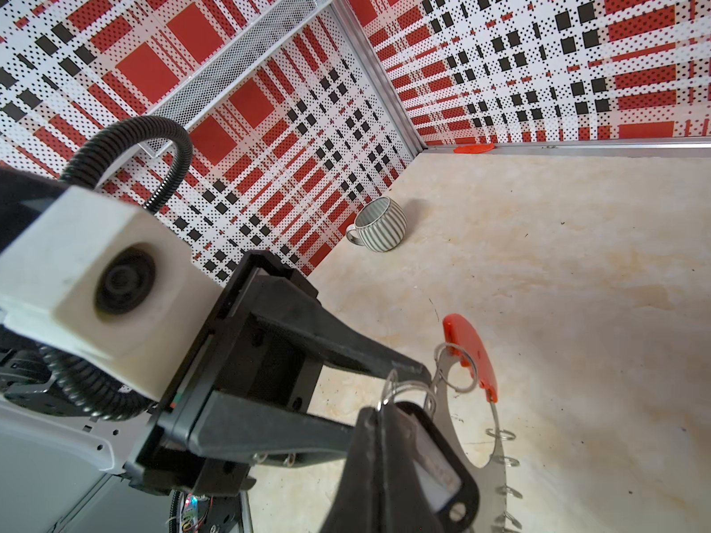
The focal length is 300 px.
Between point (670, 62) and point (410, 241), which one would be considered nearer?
point (670, 62)

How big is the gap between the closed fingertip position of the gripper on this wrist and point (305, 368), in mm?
82

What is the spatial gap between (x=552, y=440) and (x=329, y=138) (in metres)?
0.717

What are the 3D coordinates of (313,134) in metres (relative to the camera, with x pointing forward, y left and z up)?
(0.741, 0.100, 0.306)

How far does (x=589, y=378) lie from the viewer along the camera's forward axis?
0.907 feet

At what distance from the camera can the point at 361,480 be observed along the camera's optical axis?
0.215 feet

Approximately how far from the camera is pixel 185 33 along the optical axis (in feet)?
1.929

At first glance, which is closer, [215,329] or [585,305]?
[215,329]

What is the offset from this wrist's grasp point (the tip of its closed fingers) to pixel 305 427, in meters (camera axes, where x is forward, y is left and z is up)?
(0.017, 0.024, -0.007)

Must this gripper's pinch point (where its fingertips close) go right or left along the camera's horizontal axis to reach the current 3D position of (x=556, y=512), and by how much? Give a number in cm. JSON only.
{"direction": "right", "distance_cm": 16.1}

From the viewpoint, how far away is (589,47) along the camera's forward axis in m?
0.396

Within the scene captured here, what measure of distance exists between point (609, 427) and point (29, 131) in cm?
89.4

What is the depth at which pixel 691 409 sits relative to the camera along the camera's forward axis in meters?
0.221

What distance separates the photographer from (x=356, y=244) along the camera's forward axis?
695 mm

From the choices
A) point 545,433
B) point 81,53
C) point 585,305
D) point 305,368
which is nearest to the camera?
point 305,368

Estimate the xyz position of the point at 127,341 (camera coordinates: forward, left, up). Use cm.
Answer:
(9.6, 6.8, -2.1)

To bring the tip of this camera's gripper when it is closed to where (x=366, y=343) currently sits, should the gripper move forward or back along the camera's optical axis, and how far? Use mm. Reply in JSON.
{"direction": "forward", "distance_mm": 29}

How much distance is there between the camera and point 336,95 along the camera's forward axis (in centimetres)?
73.8

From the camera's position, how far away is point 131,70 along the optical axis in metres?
0.573

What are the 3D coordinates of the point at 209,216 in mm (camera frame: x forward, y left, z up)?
(694, 324, 105)

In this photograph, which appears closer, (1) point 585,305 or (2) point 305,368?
(2) point 305,368

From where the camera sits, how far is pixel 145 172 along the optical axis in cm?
62.2

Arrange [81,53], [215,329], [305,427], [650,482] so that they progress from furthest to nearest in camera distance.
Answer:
[81,53], [650,482], [215,329], [305,427]

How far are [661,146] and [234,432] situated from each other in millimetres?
592

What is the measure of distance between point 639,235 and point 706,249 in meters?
0.056

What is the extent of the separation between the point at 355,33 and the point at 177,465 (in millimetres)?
814

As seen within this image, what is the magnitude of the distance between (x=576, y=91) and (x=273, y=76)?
23.35 inches
